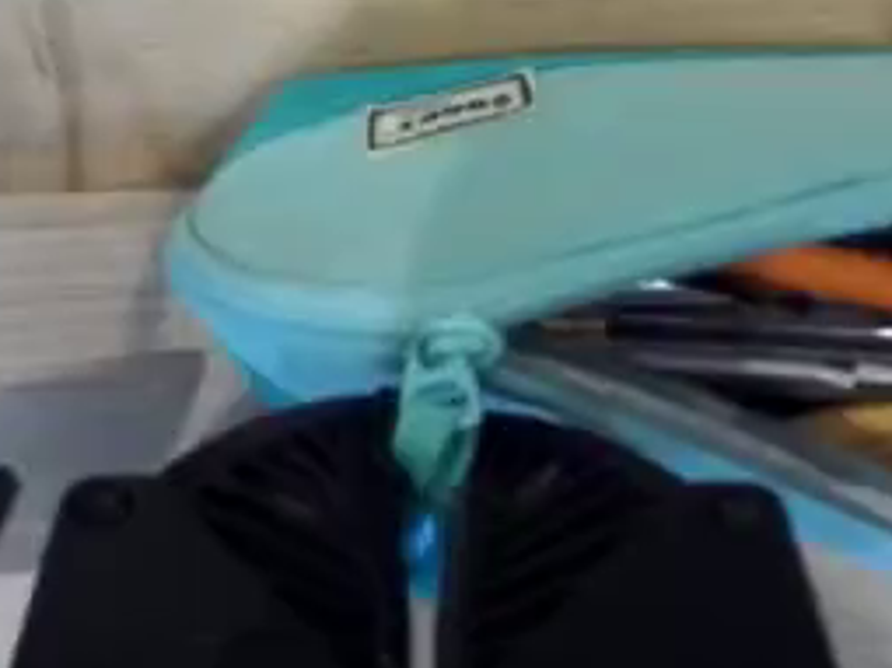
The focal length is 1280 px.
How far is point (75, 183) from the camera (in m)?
0.298
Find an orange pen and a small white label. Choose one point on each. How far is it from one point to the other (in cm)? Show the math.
Orange pen: at (834, 274), depth ≈ 23.9 cm
Small white label: at (414, 120), depth ≈ 22.4 cm
Difference in the image plane ≈ 8.3 cm
Depth difference = 23.9 - 22.4 = 1.5 cm
Distance = √(difference in the image plane² + depth difference²) = √(8.3² + 1.5²) = 8.4 cm
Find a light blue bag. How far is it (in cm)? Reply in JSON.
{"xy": [446, 197], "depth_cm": 21.0}
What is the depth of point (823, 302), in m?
0.249
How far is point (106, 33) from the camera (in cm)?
29.4
